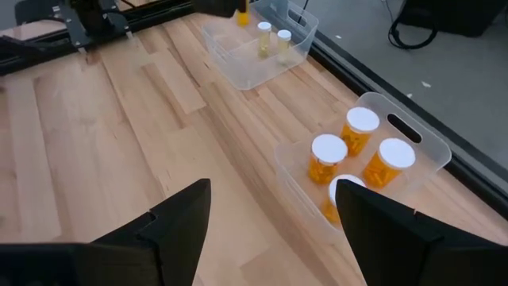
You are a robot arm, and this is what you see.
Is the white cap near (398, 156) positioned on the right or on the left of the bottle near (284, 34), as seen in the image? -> Right
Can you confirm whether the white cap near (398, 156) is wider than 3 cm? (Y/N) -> Y
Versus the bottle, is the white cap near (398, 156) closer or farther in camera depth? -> Closer
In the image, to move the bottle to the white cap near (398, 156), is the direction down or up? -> Down
